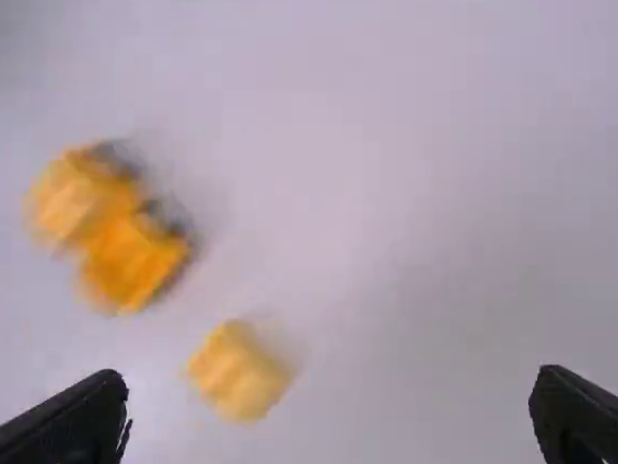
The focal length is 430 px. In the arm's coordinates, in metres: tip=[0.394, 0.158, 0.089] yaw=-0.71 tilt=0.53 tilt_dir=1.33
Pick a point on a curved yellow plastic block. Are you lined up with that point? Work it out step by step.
Curved yellow plastic block: pixel (241, 378)
Where the gripper would land: (397, 307)
Gap right in the image ≈ -0.077 m
Gap up in the image ≈ -0.036 m
Image right, in the arm's axes = (cos(yaw), sin(yaw)) = (cos(-0.71), sin(-0.71)) = (0.758, -0.652)
Image up, in the arm's axes = (-sin(yaw), cos(yaw)) = (0.652, 0.758)
Move = gap right * image right + gap up * image up = -0.077 * (0.758, -0.652) + (-0.036) * (0.652, 0.758) = (-0.082, 0.023) m
Target = tip + move = (0.394, 0.158) + (-0.082, 0.023) = (0.312, 0.181) m
Distance to move = sqrt((-0.082)^2 + 0.023^2) = 0.085 m
Lined up (within 0.02 m)? 0.085 >= 0.02, so no
